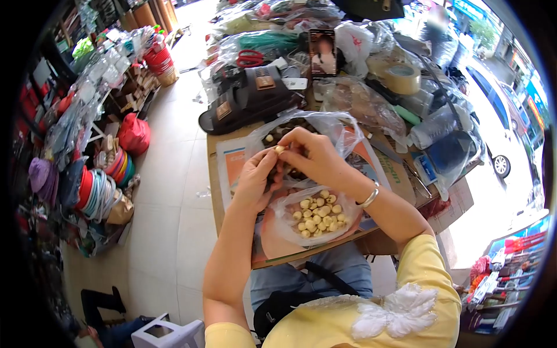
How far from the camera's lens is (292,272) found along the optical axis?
20.15 inches

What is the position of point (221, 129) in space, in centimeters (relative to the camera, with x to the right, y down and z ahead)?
(-15.6, -10.0, 42.8)

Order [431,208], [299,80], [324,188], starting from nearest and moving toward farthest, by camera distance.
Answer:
[324,188] → [299,80] → [431,208]

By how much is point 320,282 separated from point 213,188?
401 mm

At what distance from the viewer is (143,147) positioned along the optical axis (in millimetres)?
1279

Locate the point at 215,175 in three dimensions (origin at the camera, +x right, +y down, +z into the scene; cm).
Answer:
(-15.4, 1.7, 38.7)

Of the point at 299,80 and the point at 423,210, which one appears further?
the point at 423,210

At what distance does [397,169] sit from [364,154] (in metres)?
0.094

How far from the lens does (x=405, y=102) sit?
1.376ft

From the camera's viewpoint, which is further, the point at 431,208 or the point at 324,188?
the point at 431,208

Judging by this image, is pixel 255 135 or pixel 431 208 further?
pixel 431 208

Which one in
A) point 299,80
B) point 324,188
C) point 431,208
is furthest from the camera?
point 431,208

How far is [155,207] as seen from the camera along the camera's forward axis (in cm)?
106.5

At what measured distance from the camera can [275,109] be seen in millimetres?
421

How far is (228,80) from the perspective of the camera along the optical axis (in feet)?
1.431

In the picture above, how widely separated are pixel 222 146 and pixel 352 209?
0.316 m

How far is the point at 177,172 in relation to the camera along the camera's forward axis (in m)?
1.237

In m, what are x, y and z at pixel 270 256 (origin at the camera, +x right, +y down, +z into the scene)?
(-0.024, 0.166, 0.308)

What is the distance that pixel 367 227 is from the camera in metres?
0.316

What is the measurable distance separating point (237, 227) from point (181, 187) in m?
1.128

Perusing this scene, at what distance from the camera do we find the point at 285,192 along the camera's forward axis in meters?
0.359

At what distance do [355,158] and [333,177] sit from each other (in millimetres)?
144

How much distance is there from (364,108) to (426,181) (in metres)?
0.250
